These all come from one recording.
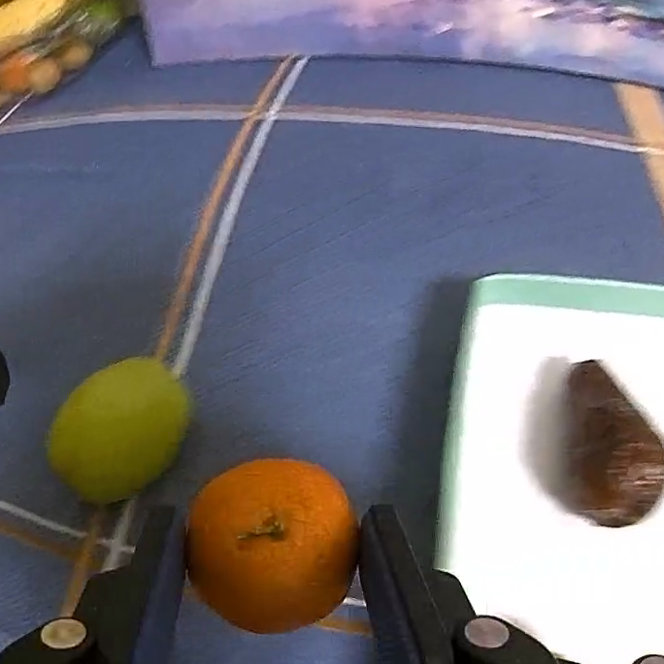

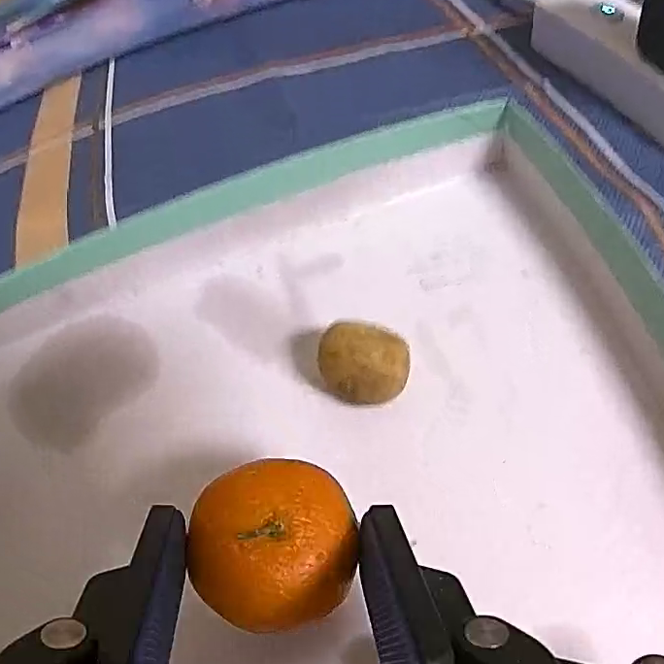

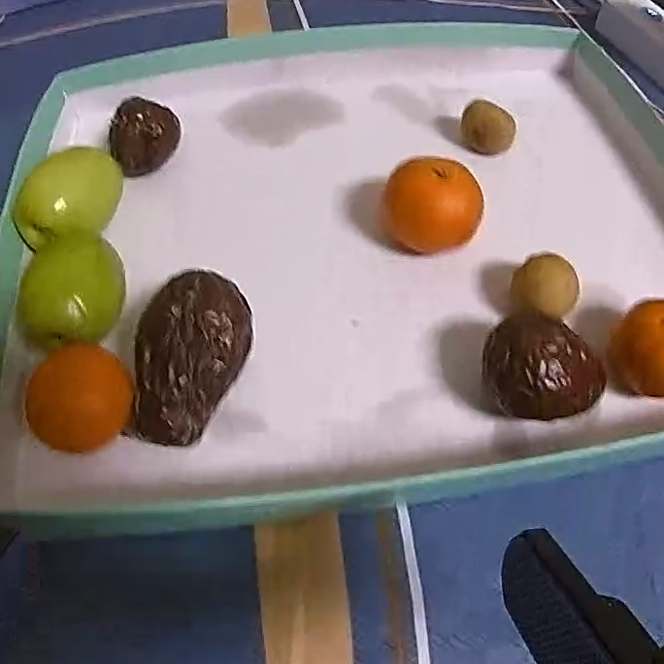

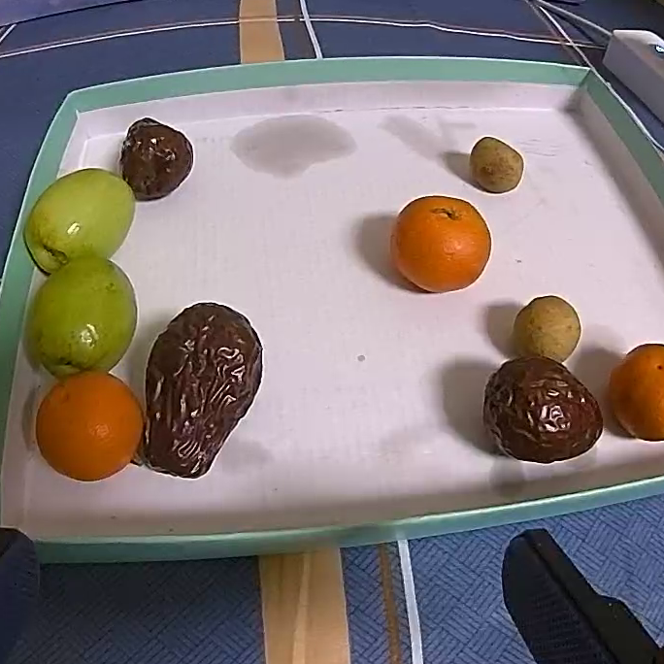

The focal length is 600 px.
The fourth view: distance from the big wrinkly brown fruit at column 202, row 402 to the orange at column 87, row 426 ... 0.036 meters.
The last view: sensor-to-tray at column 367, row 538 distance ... 0.163 meters.
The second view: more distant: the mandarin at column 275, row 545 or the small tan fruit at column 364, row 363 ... The small tan fruit.
